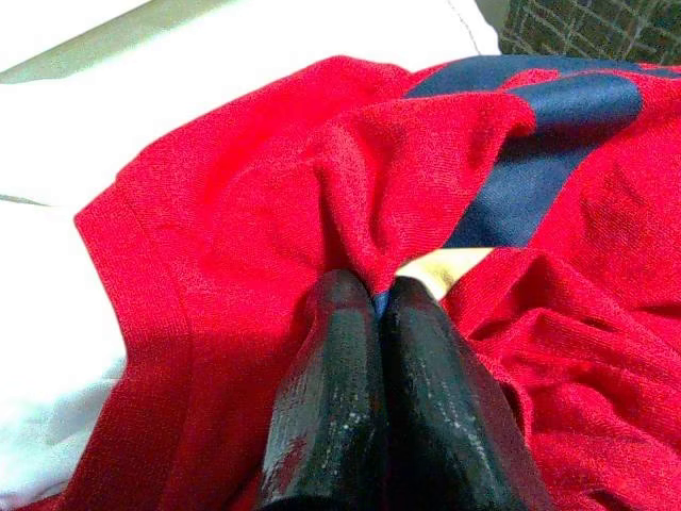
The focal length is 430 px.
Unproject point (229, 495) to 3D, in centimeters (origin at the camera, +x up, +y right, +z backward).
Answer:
(-5.3, -2.4, -9.2)

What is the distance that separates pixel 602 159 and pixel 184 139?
109 millimetres

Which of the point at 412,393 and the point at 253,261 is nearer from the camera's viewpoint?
the point at 412,393

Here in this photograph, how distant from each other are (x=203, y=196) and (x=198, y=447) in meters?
0.062

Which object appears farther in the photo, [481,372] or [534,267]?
[534,267]

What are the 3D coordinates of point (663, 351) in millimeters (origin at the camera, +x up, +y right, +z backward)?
(-21, 68, -90)

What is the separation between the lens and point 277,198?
0.340 ft

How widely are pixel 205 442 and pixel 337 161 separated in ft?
0.225

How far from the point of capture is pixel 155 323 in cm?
10.0

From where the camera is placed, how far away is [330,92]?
13.3 cm

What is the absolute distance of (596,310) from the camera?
98mm

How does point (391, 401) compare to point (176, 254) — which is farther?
point (176, 254)

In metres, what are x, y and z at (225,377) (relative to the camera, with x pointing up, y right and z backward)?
(-0.029, -0.026, -0.097)

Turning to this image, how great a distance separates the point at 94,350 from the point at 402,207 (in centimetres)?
8.3

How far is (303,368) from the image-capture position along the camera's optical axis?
0.210 ft

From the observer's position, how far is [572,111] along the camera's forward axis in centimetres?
9.2

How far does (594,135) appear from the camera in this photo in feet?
0.334

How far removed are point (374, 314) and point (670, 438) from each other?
0.205ft

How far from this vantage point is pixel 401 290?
0.283 feet

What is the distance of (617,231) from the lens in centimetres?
10.4

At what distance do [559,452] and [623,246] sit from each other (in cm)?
5.1
